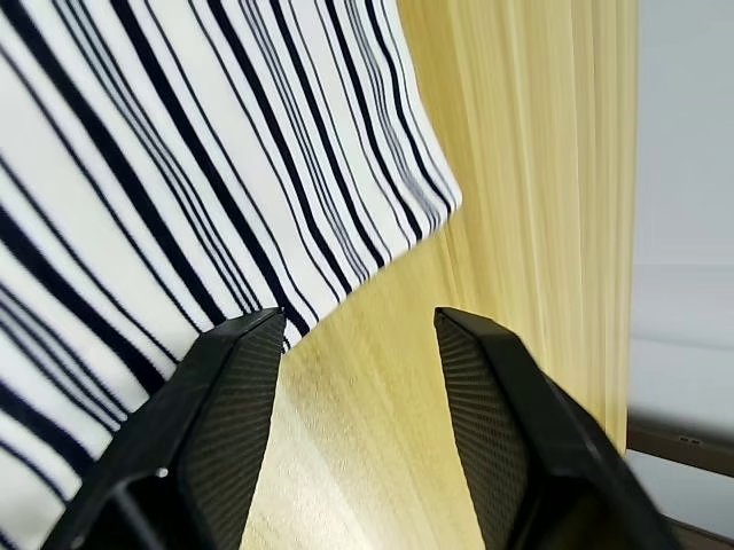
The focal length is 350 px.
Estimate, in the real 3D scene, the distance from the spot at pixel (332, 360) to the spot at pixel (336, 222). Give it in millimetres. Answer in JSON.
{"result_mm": 47}
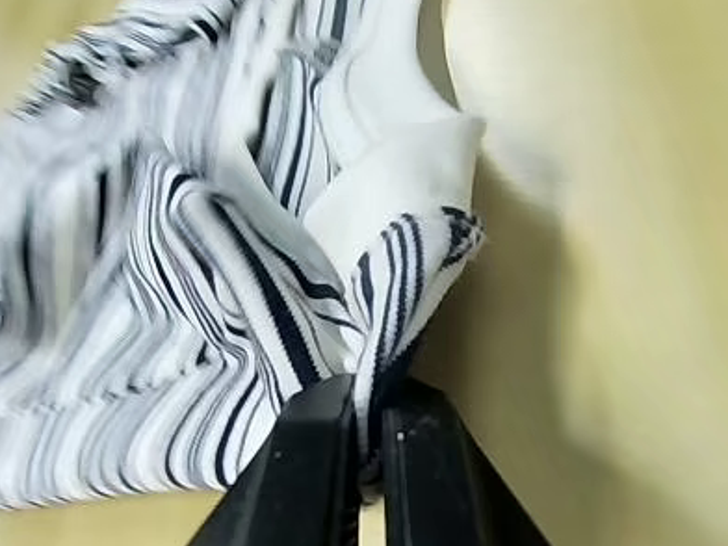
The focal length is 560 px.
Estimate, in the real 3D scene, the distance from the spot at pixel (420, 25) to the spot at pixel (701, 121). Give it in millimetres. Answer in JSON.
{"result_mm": 91}
